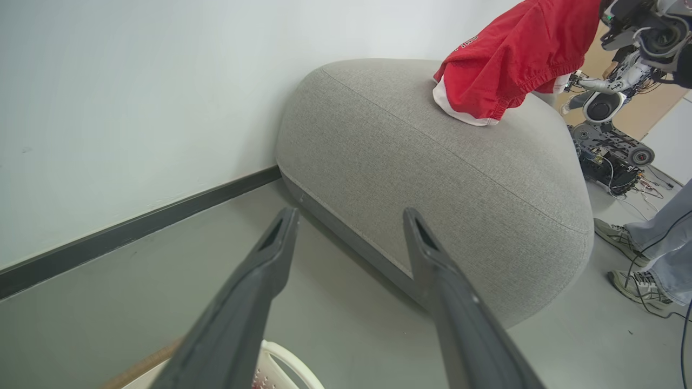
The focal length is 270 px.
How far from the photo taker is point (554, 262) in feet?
1.150

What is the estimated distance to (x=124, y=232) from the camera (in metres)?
0.401

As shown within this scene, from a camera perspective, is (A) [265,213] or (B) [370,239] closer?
(B) [370,239]

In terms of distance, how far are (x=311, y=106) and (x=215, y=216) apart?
0.294 m

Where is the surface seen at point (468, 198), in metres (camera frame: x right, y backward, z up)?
(0.170, -0.366, 0.013)

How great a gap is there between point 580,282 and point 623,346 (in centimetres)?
20.3

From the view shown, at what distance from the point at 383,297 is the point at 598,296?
78.7cm

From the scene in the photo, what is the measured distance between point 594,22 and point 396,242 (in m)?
0.402

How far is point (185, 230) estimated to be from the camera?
0.476 m

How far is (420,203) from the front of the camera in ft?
1.301

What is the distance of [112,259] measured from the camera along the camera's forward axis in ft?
1.289

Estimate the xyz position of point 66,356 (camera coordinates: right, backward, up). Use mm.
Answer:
(-350, -295, -186)

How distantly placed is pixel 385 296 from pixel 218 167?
0.424 metres

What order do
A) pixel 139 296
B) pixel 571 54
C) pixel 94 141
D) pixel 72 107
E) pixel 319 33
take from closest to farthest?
pixel 72 107
pixel 94 141
pixel 571 54
pixel 139 296
pixel 319 33

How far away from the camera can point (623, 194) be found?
173.5 centimetres

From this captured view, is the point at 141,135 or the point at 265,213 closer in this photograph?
the point at 141,135

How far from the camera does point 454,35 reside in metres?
0.965

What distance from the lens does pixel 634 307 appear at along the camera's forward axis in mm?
838

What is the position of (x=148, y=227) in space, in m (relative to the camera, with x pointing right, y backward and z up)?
(-0.342, -0.433, -0.034)

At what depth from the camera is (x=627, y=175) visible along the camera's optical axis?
1579 mm

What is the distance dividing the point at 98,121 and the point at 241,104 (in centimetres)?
20.2

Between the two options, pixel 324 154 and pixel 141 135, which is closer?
pixel 141 135

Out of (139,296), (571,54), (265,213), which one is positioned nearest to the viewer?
(571,54)
